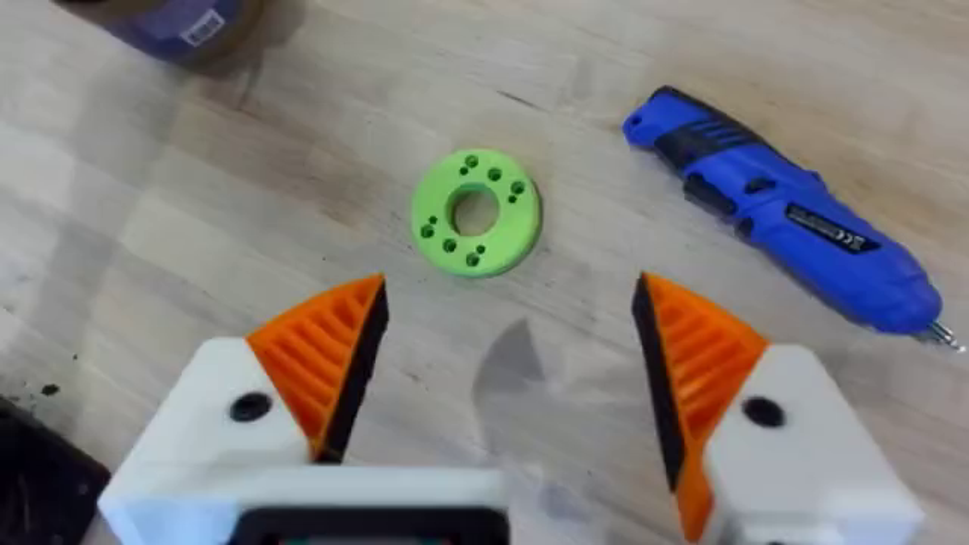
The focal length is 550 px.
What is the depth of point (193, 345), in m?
0.42
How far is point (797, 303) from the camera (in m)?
0.34
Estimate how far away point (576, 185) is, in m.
0.39
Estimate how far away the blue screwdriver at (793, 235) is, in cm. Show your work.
Real span ≈ 4.8 cm
Opposite edges: (774, 260), (828, 191)
Span in the image = √((828 - 774)² + (260 - 191)²) = 88 px
Depth = focal length × real span / span in the image = 550 × 4.8 / 88 = 30.0 cm
